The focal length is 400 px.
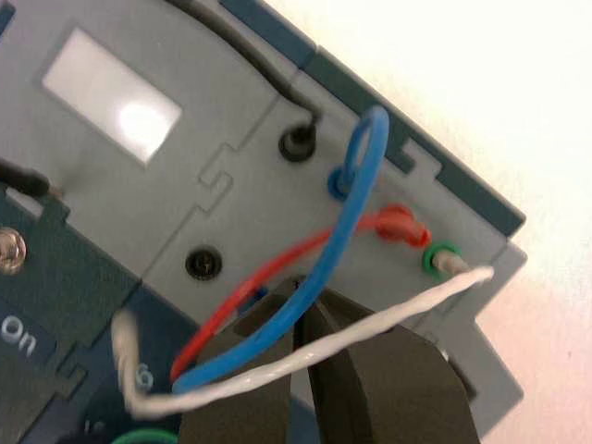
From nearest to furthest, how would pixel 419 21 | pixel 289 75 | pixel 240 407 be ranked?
pixel 240 407
pixel 289 75
pixel 419 21

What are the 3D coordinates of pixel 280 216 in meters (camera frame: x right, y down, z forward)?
(-0.006, -0.002, 0.146)

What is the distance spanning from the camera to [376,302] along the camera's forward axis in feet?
0.497

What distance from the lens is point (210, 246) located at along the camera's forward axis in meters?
0.146

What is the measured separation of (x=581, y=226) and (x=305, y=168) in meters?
0.188

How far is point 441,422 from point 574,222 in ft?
0.713

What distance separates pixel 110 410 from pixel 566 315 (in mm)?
254

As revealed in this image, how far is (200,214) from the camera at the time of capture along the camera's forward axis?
14.5cm

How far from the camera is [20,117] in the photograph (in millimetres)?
139

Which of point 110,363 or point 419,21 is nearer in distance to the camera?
point 110,363

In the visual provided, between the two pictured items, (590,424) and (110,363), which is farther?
(590,424)

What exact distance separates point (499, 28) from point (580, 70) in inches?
2.02

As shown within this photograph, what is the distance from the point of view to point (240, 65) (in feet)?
0.459

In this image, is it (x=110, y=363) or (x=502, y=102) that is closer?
(x=110, y=363)

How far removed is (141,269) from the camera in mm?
146

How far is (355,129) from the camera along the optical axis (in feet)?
0.466

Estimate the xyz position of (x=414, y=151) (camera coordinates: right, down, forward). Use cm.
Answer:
(4.3, -2.6, 14.4)

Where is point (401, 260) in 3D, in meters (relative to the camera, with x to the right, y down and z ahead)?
(0.039, 0.014, 0.150)

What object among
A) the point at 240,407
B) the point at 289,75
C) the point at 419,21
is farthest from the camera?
the point at 419,21

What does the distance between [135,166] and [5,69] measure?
0.193 ft

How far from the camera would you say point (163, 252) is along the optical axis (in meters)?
0.146

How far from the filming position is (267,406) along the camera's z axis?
69mm
